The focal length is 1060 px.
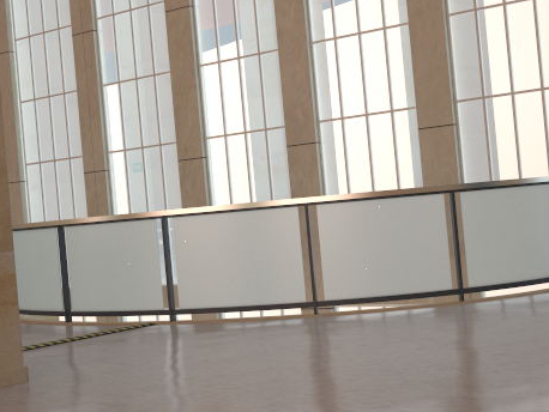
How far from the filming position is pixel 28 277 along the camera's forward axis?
63.1 feet

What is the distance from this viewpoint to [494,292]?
20003 millimetres

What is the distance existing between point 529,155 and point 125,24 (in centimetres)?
1116

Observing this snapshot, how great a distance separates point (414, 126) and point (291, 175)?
3156 millimetres

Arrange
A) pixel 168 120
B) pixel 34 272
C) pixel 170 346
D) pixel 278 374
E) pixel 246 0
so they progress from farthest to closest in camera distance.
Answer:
pixel 168 120 > pixel 246 0 > pixel 34 272 > pixel 170 346 > pixel 278 374

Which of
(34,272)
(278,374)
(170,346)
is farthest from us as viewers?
(34,272)

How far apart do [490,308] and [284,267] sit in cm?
317

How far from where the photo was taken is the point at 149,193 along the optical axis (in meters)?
25.7

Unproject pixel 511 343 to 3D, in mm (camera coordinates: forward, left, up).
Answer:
(11261, -2527, -1464)

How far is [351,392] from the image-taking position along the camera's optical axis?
365 inches

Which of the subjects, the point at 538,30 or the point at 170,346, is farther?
the point at 538,30

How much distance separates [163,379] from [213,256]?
213 inches

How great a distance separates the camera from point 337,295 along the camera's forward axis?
1578cm

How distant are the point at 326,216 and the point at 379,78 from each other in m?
6.37

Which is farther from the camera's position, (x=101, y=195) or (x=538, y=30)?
(x=101, y=195)

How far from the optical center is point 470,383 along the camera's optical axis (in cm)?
913

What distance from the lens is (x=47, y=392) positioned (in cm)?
1091

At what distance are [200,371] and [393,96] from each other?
11.1 m

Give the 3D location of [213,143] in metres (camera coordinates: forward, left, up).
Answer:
(24.32, 1.38, 1.44)

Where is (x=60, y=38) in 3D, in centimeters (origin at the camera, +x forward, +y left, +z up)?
(2745, 550, 431)

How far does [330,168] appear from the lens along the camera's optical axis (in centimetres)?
2228

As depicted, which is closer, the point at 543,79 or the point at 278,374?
the point at 278,374

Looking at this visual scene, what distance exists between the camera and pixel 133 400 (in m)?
9.92
